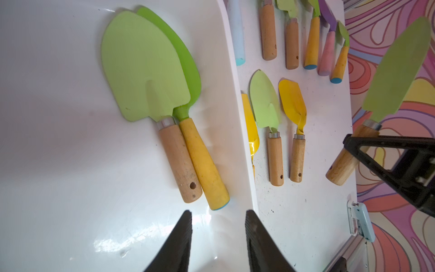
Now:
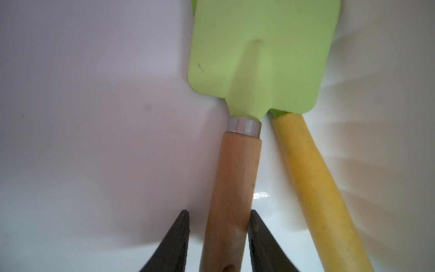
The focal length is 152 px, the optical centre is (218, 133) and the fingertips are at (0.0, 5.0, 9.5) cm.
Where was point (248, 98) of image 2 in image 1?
[160, 109]
